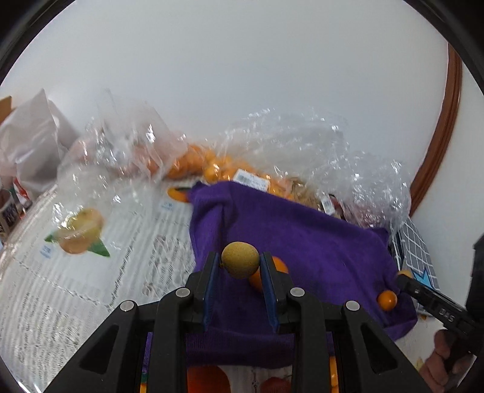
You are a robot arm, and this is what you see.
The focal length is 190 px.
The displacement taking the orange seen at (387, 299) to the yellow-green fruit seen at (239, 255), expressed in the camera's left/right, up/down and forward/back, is 214 mm to the left, 100 mm up and 65 mm back.
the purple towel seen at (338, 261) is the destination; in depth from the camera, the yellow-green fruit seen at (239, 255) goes farther
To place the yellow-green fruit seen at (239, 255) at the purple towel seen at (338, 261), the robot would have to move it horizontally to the right in the image.
